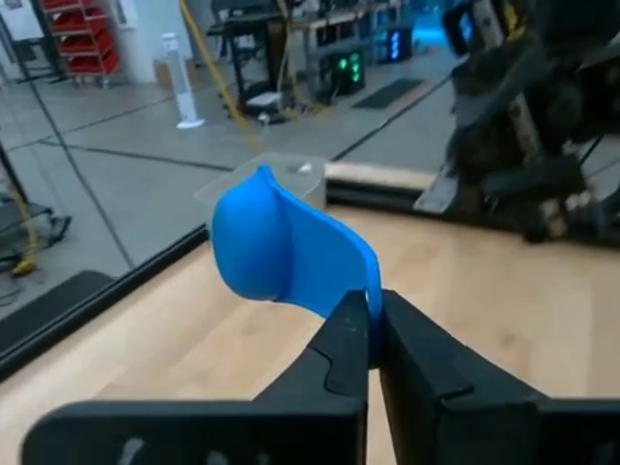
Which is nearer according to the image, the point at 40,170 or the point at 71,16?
the point at 40,170

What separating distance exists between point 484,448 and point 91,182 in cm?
390.0

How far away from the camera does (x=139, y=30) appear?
196.85 inches

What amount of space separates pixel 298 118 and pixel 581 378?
4.281 m

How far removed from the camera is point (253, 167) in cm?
75.1

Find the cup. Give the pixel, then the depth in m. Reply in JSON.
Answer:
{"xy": [283, 249], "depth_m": 0.159}

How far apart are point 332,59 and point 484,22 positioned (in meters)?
4.737

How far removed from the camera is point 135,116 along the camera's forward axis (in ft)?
16.902

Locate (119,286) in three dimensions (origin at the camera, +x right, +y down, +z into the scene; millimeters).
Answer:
(-251, 72, 578)

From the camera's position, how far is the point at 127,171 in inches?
142.02

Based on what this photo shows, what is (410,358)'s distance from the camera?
2.70 inches

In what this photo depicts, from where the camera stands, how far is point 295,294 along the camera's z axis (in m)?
0.158

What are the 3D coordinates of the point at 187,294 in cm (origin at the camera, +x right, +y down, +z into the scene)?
(-15.9, 8.1, 57.0)

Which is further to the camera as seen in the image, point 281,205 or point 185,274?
point 185,274

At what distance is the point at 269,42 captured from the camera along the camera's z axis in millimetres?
4285

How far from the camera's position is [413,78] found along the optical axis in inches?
202.70

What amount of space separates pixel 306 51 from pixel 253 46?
0.552 meters

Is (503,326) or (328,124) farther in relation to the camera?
(328,124)
